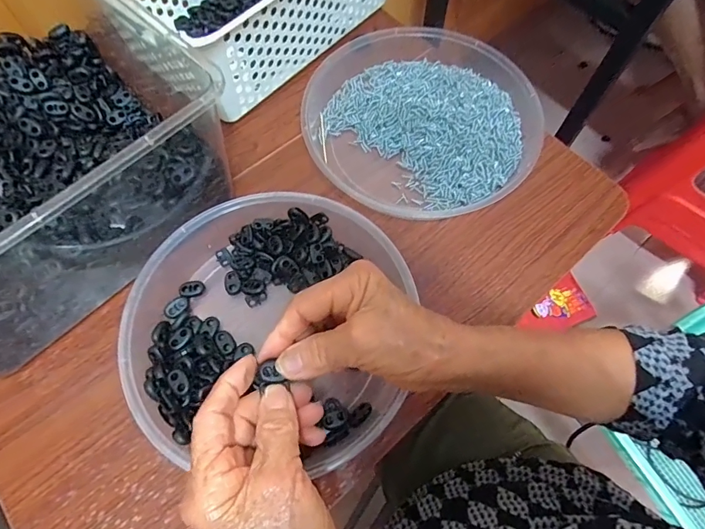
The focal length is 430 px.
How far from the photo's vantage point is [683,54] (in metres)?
0.833

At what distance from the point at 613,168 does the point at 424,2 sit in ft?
2.596

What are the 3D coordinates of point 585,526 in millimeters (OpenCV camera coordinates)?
(138, 156, 251)

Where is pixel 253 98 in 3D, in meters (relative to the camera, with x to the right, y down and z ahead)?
(-0.108, -0.180, 0.462)

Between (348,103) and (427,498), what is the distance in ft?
1.320

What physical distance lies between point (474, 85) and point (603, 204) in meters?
0.181

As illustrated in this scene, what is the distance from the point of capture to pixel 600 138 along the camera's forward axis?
1.262m

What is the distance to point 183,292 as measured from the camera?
376mm

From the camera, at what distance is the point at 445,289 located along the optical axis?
0.390m

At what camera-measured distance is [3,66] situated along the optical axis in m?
0.424

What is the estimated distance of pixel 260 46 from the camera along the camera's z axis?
1.364 ft

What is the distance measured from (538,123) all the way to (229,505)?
0.425 meters

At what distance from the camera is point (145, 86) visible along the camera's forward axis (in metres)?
0.468

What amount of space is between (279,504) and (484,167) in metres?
0.342

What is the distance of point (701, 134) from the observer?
3.049 ft

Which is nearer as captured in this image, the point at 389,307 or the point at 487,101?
the point at 389,307

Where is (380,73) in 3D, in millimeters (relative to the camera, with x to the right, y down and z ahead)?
(33, -222, 493)

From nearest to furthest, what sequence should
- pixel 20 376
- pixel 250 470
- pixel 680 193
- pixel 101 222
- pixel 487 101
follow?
pixel 250 470, pixel 101 222, pixel 20 376, pixel 487 101, pixel 680 193

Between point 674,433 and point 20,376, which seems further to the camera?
point 20,376

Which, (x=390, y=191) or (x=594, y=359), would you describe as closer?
(x=594, y=359)

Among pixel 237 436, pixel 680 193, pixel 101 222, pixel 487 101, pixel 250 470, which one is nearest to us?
pixel 250 470

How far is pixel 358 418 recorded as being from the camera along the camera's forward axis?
330 millimetres

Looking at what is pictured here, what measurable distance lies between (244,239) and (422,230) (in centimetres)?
16.8
